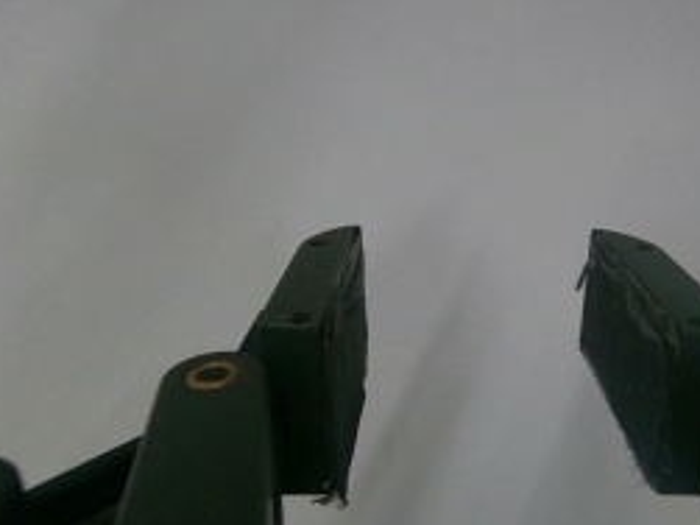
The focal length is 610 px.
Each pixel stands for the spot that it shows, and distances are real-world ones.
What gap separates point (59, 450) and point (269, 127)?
0.10m

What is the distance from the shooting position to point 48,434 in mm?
157

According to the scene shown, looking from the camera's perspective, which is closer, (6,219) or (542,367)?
(542,367)

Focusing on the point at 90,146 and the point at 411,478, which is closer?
the point at 411,478

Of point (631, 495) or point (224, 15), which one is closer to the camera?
point (631, 495)

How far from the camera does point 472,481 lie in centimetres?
14.6

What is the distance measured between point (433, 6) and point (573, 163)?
67 mm

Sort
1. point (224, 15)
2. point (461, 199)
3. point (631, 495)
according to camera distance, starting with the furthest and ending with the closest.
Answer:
1. point (224, 15)
2. point (461, 199)
3. point (631, 495)

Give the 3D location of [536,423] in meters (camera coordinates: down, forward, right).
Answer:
(0.041, 0.149, 0.048)

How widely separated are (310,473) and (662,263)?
2.42 inches

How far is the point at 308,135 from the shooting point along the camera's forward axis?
0.18 m

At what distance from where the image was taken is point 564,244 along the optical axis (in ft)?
0.54

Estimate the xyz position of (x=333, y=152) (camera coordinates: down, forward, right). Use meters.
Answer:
(-0.031, 0.177, -0.004)

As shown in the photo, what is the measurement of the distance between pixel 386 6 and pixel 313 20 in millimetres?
23

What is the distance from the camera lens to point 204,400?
75 mm

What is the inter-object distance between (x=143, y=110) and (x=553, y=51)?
4.84 inches

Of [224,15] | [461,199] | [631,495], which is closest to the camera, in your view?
[631,495]

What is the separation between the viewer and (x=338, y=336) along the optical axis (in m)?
0.09

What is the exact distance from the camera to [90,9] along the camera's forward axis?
0.642 feet

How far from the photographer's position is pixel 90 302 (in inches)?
6.57

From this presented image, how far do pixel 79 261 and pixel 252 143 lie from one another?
0.06 meters

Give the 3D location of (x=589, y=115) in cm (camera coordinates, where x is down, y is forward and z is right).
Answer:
(-4.4, 17.6, 7.2)

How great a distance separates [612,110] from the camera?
0.18 metres
